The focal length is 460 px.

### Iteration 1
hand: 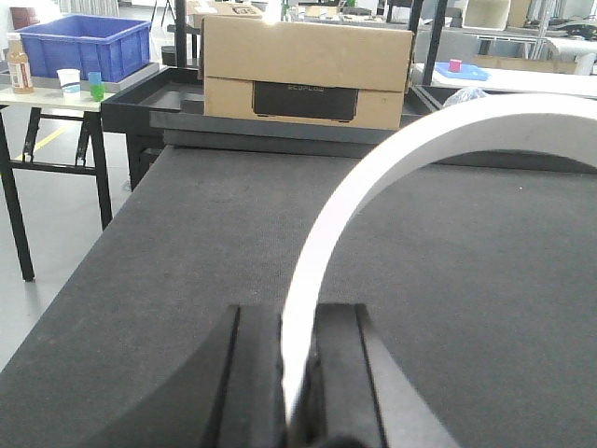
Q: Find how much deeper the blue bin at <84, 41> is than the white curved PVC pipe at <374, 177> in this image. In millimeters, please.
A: Approx. 1436 millimetres.
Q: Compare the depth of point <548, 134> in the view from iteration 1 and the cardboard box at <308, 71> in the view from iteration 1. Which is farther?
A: The cardboard box at <308, 71> in the view from iteration 1.

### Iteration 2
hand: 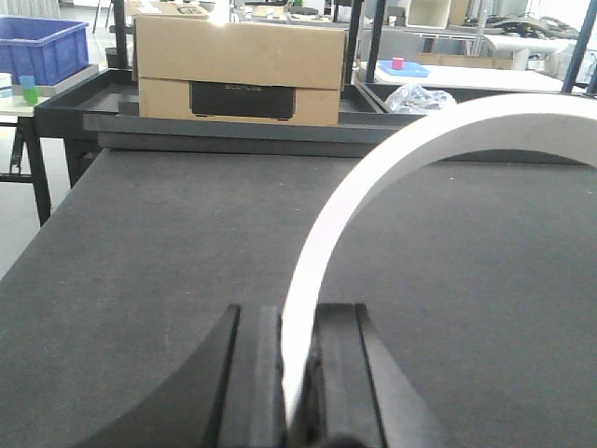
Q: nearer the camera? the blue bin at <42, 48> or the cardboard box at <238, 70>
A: The cardboard box.
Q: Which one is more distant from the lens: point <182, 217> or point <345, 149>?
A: Point <345, 149>.

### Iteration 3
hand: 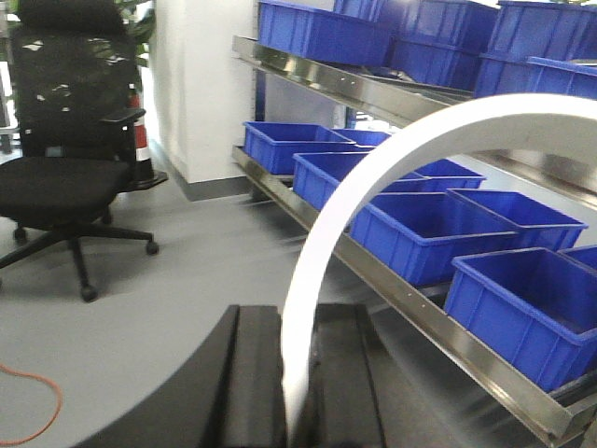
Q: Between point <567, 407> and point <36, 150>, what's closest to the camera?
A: Point <567, 407>.
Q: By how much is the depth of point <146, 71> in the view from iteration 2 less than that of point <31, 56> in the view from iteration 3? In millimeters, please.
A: 868 millimetres.
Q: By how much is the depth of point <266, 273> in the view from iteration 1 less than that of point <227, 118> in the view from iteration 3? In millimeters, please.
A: 1738 millimetres.
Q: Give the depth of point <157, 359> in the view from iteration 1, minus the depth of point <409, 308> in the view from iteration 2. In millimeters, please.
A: -107 millimetres.
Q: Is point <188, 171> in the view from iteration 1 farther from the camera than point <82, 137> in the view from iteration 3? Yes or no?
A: No.
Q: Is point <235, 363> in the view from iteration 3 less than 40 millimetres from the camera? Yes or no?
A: No.
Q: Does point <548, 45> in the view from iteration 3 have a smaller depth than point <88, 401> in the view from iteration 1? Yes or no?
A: No.
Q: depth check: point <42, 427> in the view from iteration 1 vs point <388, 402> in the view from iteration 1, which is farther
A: Point <42, 427> in the view from iteration 1.
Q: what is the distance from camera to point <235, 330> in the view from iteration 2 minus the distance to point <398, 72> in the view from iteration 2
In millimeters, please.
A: Approx. -2274 millimetres.
